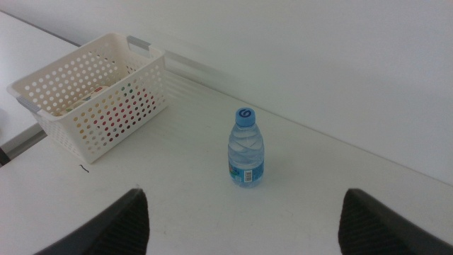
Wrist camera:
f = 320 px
Question: how much left or right till im lined up with the bottle
[A] left by 2.5 cm
[B] right by 2.5 cm
Answer: B

Question: If the hand keeps moving straight where it points, how far until the fingertips are level with the bottle?
[A] 37.9 cm
[B] 24.5 cm
Answer: A

